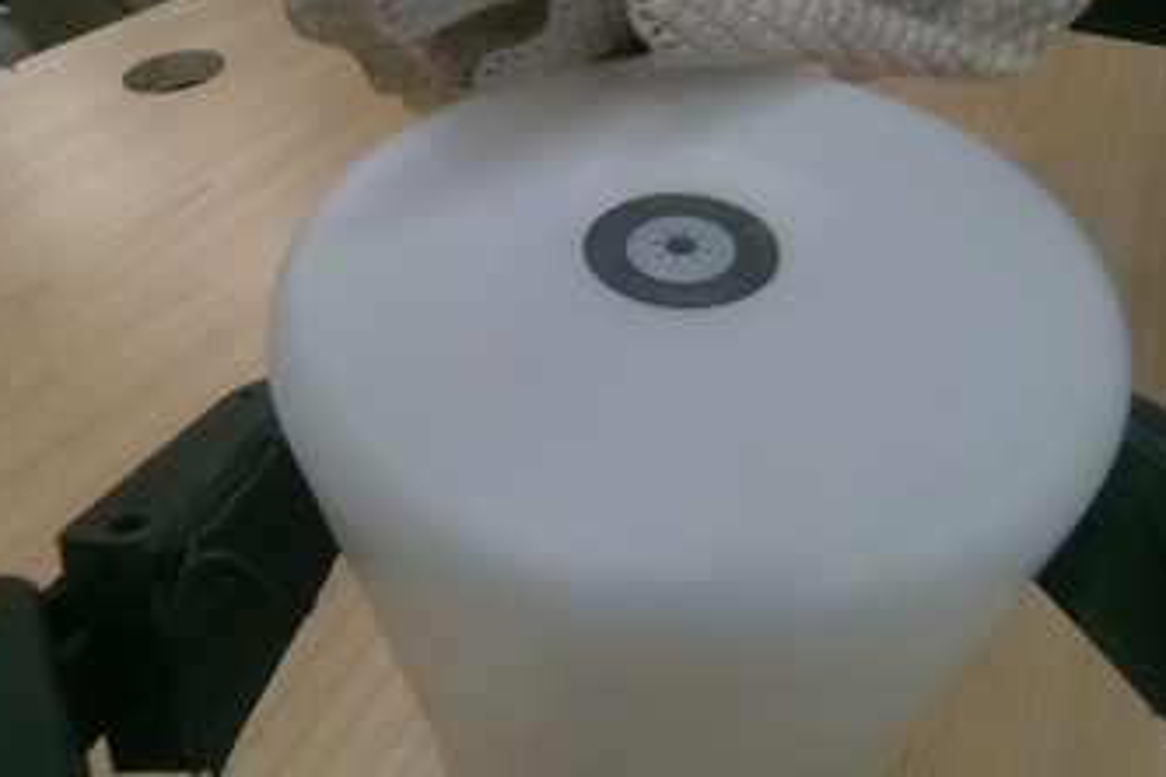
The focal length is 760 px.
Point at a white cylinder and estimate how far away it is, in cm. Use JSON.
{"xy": [702, 446], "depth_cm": 4.9}
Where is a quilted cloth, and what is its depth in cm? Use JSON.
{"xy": [754, 19], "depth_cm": 7.9}
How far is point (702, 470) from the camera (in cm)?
4.7
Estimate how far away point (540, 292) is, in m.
0.059
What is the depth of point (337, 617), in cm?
17.5
